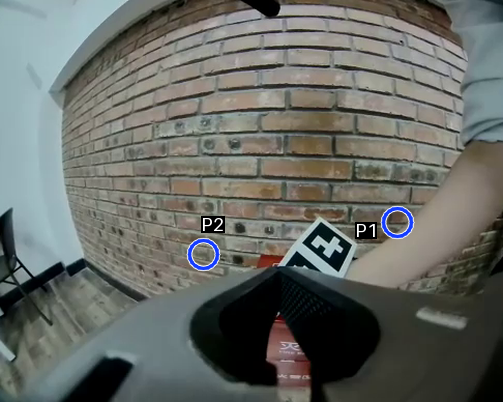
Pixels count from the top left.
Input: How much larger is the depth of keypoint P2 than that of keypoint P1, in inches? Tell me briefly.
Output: By about 7.9 inches.
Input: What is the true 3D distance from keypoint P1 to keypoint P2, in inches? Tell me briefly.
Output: Roughly 25.0 inches.
